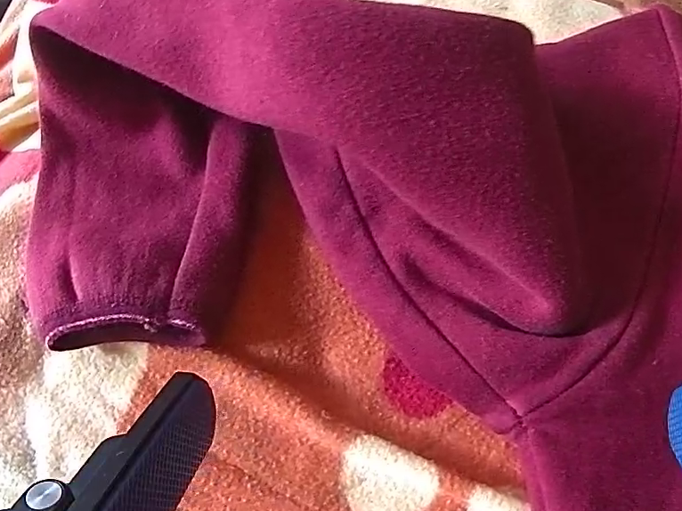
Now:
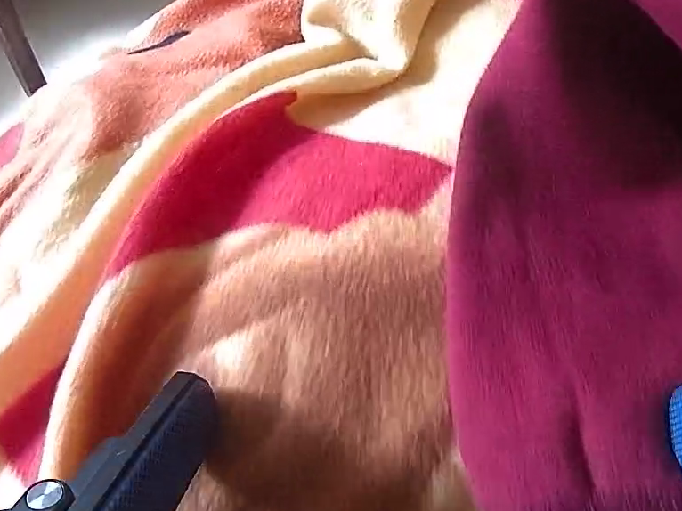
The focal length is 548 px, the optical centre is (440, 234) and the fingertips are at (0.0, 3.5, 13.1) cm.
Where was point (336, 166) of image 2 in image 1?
[6, 168]
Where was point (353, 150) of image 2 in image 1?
[17, 157]
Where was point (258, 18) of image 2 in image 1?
out of view
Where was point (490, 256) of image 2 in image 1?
[53, 192]
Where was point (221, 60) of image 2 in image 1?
out of view
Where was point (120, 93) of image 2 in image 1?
out of view
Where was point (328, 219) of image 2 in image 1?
out of view
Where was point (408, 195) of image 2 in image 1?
[29, 172]
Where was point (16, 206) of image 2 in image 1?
out of view
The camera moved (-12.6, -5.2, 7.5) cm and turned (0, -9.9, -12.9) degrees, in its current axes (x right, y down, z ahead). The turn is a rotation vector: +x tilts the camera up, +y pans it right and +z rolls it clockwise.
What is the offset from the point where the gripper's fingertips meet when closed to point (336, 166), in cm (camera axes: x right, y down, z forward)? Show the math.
In image 1: (6, 168)
Lens distortion: too large to triangulate
Depth by eye ≈ 15.1 cm
Right of the camera = (x - centre x) * depth / focal length = (336 - 440) * 15.1 / 548 = -2.9 cm
Down from the camera = (y - centre y) * depth / focal length = (166 - 234) * 15.1 / 548 = -1.9 cm
From the fingertips = (right, down, depth) - fingertips = (-2.9, -1.9, 15.1) - (0.0, 3.5, 13.1) = (-2.9, -5.4, 2.0) cm
Between the fingers? no
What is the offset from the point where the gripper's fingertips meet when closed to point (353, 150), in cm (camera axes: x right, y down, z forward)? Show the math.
In image 1: (17, 157)
Lens distortion: too large to triangulate
Depth by eye ≈ 15.4 cm
Right of the camera = (x - centre x) * depth / focal length = (353 - 440) * 15.4 / 548 = -2.4 cm
Down from the camera = (y - centre y) * depth / focal length = (150 - 234) * 15.4 / 548 = -2.4 cm
From the fingertips = (right, down, depth) - fingertips = (-2.4, -2.4, 15.4) - (0.0, 3.5, 13.1) = (-2.4, -5.9, 2.3) cm
Between the fingers? no
